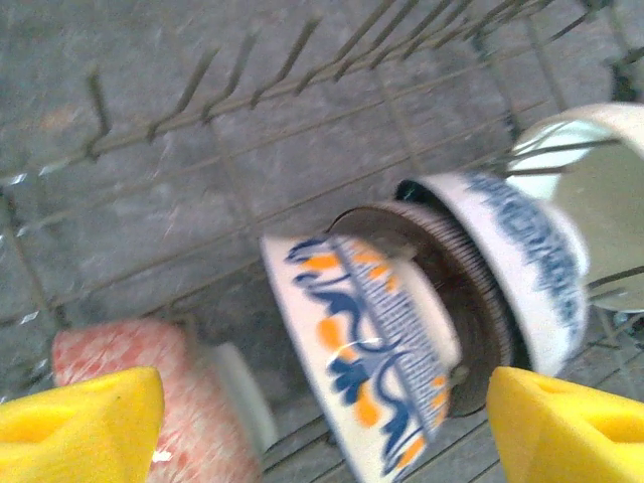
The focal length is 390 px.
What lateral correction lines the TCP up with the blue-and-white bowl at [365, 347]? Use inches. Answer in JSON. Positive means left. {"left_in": -0.5}
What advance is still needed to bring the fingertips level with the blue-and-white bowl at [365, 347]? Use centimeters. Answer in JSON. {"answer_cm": 2.7}
